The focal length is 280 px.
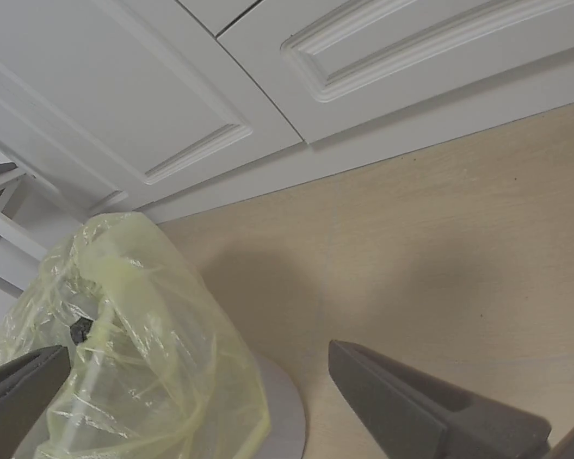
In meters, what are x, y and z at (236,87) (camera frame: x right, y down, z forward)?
(-0.054, -0.175, 0.322)

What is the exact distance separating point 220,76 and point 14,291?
85.1 centimetres

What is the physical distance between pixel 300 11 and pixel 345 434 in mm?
395

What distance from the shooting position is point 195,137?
409 mm

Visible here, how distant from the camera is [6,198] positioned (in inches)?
19.41

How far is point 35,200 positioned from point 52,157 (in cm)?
40.3

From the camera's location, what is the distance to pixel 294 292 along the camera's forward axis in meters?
0.371

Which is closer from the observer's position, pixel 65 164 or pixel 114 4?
pixel 114 4

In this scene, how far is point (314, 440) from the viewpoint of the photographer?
9.82 inches

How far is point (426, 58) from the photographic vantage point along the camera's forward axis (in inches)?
10.16

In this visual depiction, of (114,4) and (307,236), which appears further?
(307,236)

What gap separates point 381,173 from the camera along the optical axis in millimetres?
394

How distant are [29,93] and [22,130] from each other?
0.541 ft

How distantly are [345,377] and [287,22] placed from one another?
11.56 inches

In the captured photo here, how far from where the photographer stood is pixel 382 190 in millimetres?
379

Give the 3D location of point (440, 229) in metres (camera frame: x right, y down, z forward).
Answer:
(0.167, 0.001, 0.306)

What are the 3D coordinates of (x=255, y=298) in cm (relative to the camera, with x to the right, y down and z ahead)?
(-4.2, 9.8, 40.0)

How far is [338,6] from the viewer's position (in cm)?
22.6

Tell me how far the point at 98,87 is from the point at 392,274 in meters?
0.472

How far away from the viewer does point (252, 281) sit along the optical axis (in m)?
0.420

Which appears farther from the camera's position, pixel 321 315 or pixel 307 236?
pixel 307 236
